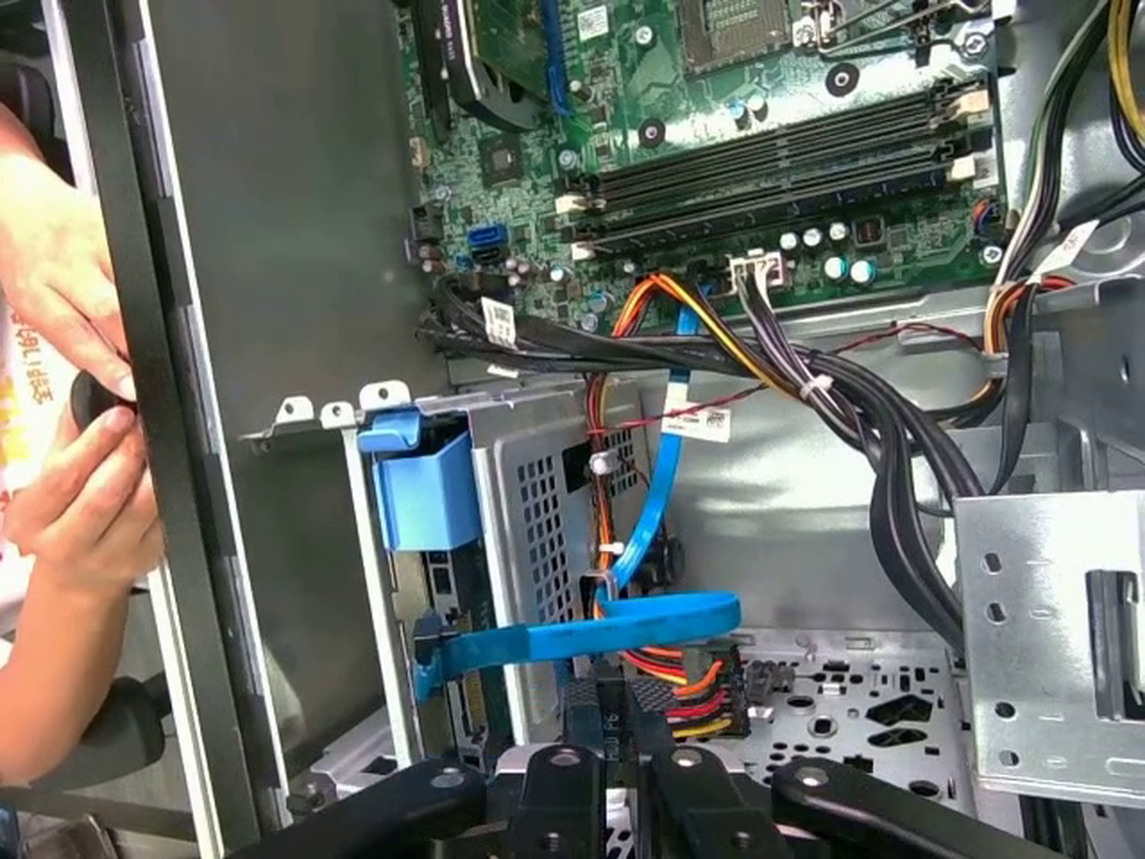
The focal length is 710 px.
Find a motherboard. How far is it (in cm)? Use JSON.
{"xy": [602, 144], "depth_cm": 30.4}
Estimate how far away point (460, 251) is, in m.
0.34
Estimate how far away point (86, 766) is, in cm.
63.4
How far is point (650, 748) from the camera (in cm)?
12.3
